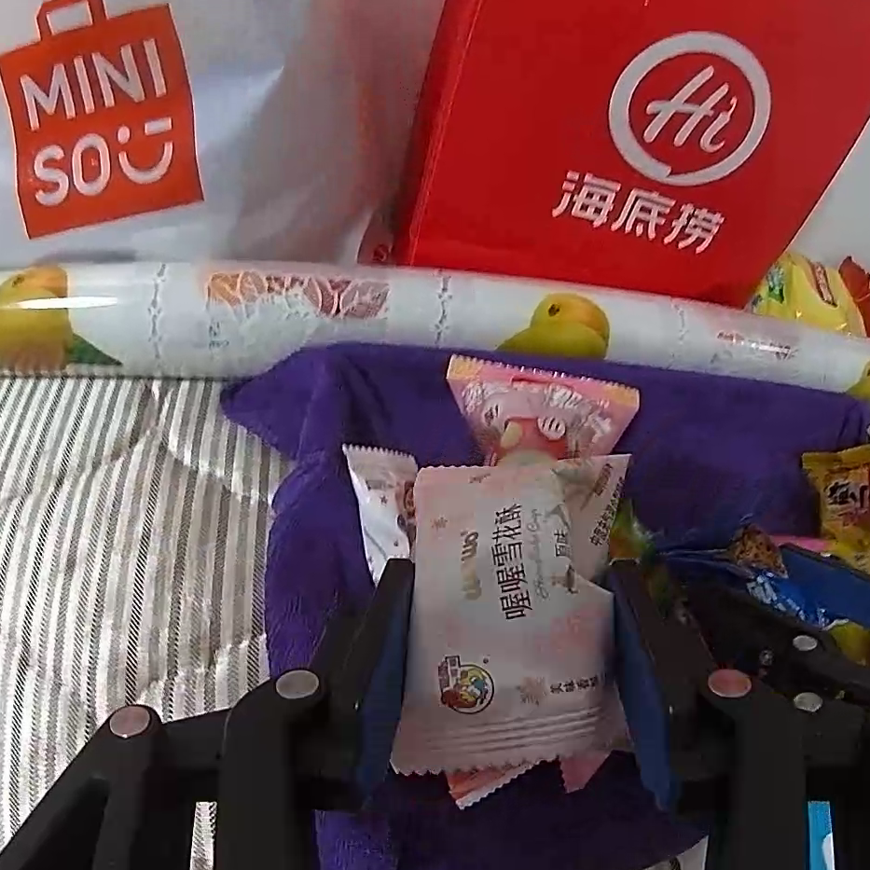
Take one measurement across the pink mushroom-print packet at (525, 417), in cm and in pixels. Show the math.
True size ≈ 6.6 cm
Edges: (458, 406), (622, 433)
Size in the image = √((622 - 458)² + (433 - 406)²) = 166 px
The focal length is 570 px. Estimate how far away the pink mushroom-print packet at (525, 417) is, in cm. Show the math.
Distance from the camera = focal length · true size / size in the image = 570 · 6.6 / 166 = 22.7 cm
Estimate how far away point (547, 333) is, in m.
0.26
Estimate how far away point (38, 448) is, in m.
0.19
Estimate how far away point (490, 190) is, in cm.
26.1
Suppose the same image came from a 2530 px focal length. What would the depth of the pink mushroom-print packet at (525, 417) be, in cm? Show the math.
Distance from the camera = focal length · true size / size in the image = 2530 · 6.6 / 166 = 100.6 cm
